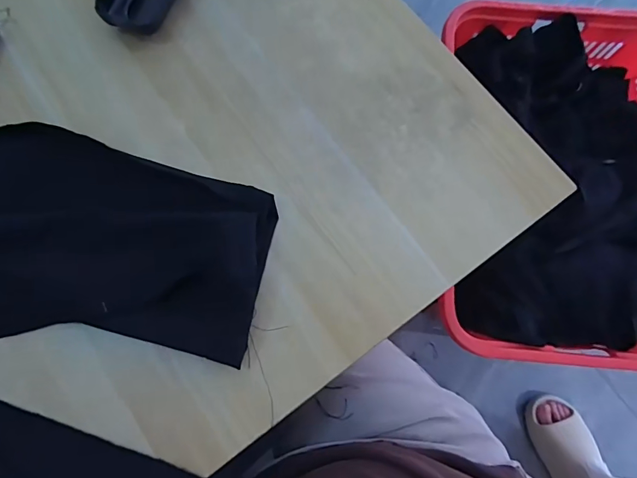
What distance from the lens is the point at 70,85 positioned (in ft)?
1.069

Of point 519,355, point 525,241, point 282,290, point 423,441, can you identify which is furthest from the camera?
point 525,241

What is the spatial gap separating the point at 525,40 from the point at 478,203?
2.023 ft

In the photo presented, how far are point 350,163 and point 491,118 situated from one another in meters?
0.116

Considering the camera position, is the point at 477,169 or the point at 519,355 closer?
the point at 477,169

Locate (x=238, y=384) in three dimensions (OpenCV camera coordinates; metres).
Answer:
(-0.056, 0.099, 0.291)

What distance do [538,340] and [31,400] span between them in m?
0.694

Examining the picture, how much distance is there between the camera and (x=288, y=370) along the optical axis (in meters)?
0.293

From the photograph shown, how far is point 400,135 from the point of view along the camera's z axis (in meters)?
0.321

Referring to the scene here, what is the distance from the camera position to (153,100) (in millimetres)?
319

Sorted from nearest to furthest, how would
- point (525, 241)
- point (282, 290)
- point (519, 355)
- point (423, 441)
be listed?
point (282, 290) → point (423, 441) → point (519, 355) → point (525, 241)

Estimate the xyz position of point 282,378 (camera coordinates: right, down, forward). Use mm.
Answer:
(-26, 94, 291)

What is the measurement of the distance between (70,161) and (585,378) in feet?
3.658

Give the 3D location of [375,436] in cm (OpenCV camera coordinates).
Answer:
(5.1, 17.8, 39.7)

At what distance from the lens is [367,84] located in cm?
32.9

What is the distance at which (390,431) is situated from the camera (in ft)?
1.313

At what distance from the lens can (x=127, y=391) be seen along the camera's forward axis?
286 mm

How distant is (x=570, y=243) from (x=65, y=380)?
0.767m

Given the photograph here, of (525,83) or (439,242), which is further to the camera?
(525,83)

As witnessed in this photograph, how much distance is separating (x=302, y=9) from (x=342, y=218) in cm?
18.6

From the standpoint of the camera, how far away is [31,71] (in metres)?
0.323

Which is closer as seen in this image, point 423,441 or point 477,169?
point 477,169

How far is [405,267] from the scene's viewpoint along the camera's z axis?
0.307 meters
